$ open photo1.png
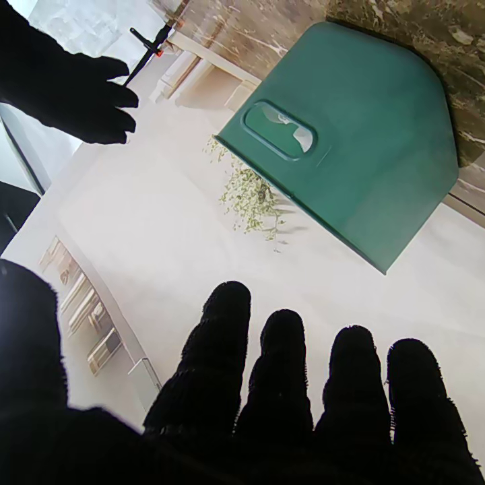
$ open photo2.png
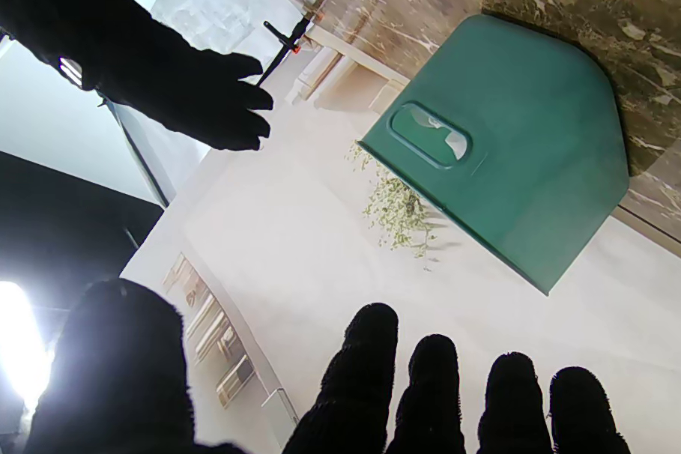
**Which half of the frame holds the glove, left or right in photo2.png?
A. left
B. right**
A

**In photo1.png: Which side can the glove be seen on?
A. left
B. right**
A

